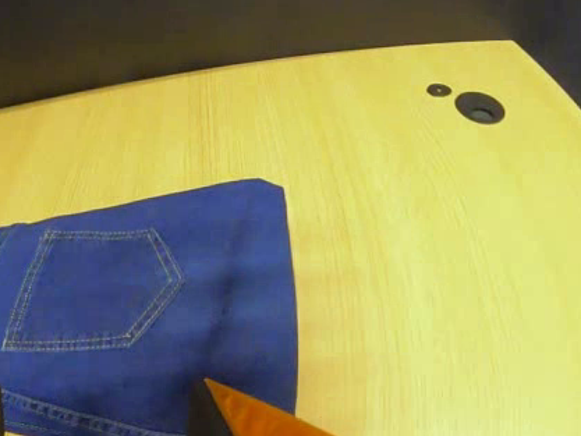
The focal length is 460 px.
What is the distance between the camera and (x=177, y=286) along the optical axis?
291 millimetres

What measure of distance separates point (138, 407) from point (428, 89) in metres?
0.43

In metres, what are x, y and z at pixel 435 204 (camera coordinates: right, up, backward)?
(0.123, 0.011, -0.357)

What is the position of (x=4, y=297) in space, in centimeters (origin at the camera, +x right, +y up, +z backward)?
(-20.3, -7.1, -27.3)

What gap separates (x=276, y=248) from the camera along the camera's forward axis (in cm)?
31.9

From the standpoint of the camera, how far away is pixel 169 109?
450 millimetres

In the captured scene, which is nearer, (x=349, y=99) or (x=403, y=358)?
(x=403, y=358)

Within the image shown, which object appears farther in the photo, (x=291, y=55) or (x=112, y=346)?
(x=291, y=55)

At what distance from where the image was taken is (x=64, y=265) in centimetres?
29.6

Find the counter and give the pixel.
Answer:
(482, 269)

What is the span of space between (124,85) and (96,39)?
0.277ft

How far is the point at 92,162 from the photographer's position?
1.318 feet

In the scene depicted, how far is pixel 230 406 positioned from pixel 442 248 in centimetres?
24.1

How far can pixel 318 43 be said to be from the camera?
0.48 meters

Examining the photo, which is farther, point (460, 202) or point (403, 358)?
point (460, 202)

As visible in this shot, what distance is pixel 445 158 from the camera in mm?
391

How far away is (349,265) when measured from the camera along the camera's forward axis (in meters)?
0.32

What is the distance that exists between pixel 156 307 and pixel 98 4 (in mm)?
331
